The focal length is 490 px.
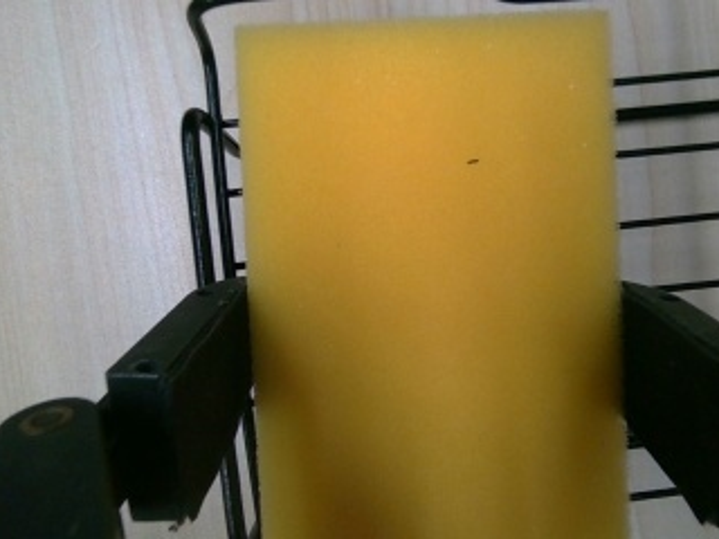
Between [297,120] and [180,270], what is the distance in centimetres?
10.1

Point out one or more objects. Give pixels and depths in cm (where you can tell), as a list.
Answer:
- wire rack (713,169)
- sponge (430,281): 7.2 cm

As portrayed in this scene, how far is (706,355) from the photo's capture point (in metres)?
0.067

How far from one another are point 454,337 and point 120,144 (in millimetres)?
134

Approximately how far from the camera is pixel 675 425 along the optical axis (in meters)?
0.073

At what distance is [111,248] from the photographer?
0.522 ft

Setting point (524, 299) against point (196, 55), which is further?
point (196, 55)

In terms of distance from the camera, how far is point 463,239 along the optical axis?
0.072 meters

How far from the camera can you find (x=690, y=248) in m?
0.155

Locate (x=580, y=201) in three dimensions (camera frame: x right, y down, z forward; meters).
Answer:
(0.034, -0.010, 0.073)

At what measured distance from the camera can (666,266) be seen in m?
0.155

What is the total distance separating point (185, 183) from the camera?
0.518 feet

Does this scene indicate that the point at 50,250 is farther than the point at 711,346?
Yes

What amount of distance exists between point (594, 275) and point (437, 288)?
25 mm

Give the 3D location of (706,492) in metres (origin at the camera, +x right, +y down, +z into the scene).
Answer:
(0.050, 0.032, 0.068)

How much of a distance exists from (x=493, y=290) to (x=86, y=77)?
151 millimetres

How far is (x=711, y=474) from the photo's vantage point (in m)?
0.067
